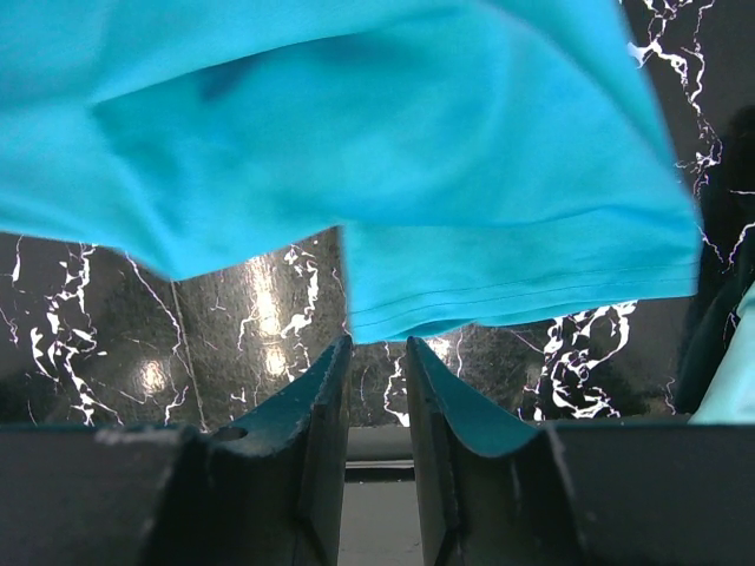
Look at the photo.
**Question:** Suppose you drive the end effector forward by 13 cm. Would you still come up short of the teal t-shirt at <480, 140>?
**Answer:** no

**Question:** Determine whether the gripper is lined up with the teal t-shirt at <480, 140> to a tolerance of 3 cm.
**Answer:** no

